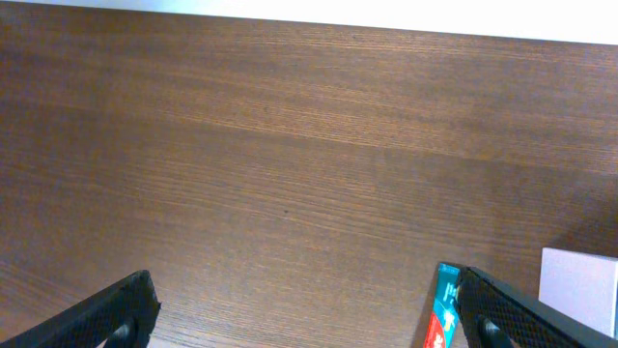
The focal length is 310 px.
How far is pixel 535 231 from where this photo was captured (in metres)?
0.336

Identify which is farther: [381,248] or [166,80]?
[166,80]

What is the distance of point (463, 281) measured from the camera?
9.3cm

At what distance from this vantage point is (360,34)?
1.272ft

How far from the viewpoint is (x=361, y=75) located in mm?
381

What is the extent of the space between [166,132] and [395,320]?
0.356 m

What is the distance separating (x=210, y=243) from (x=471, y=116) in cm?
34.0

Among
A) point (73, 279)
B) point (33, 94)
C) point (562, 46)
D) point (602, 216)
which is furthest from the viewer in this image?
point (33, 94)

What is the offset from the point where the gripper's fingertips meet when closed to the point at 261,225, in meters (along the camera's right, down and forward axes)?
(-0.057, 0.027, 0.277)

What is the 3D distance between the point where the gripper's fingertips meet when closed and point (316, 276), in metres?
0.276

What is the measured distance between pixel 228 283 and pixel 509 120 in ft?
1.229

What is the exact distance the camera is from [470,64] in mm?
366

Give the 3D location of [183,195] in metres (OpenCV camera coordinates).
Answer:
(-0.156, 0.026, 0.389)

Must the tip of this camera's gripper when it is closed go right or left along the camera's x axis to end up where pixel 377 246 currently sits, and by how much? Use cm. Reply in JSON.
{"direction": "right", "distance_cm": 7.7}

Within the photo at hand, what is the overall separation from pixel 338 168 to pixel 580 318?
0.258m

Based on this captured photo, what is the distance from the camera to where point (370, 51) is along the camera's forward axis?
0.383m

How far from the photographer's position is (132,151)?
40.5 centimetres

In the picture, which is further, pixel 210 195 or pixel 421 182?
pixel 210 195

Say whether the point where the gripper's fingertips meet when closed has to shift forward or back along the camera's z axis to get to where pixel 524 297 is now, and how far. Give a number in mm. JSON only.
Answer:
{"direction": "back", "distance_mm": 23}

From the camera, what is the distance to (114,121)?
0.414 meters

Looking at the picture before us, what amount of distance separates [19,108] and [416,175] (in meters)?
0.540

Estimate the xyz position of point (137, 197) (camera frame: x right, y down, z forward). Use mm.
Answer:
(-219, 29, 396)

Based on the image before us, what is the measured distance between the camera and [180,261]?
379mm

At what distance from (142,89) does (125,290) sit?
40.4cm

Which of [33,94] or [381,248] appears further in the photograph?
[33,94]

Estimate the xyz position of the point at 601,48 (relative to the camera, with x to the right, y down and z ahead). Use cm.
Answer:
(32.9, -14.2, 35.2)

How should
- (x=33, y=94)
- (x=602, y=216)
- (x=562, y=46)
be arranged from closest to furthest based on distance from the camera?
(x=602, y=216) < (x=562, y=46) < (x=33, y=94)
